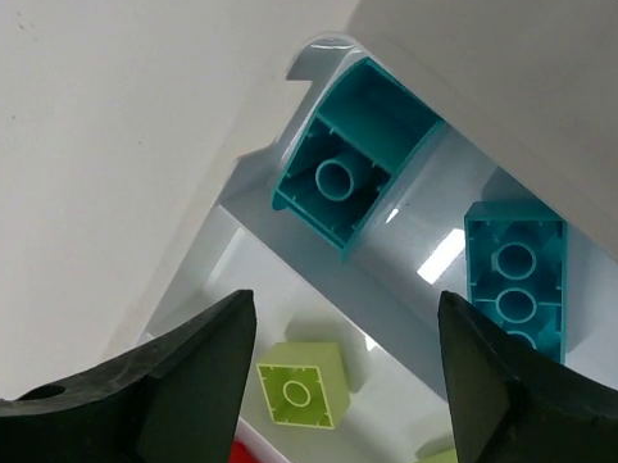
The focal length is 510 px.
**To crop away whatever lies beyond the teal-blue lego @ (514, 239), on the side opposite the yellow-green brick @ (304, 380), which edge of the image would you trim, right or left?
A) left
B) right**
B

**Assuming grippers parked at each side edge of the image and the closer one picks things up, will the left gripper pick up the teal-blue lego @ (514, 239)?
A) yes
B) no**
B

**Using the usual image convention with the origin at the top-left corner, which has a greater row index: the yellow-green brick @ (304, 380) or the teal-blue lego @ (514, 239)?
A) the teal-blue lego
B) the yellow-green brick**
B

